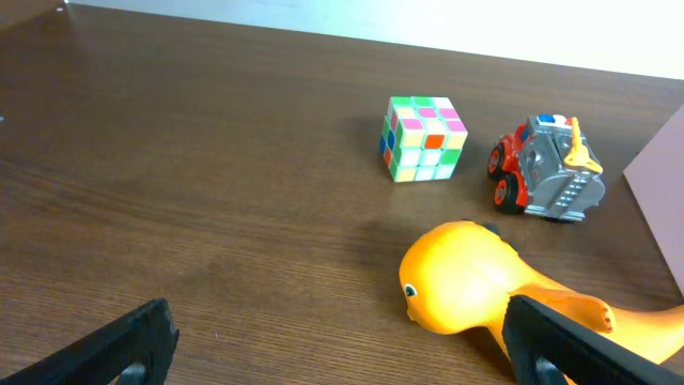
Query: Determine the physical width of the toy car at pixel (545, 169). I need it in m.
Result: 0.096 m
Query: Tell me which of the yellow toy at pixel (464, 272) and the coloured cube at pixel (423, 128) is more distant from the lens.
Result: the coloured cube
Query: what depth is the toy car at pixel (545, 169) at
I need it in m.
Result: 0.262 m
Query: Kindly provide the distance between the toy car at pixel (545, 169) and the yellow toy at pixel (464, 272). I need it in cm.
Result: 12.7 cm
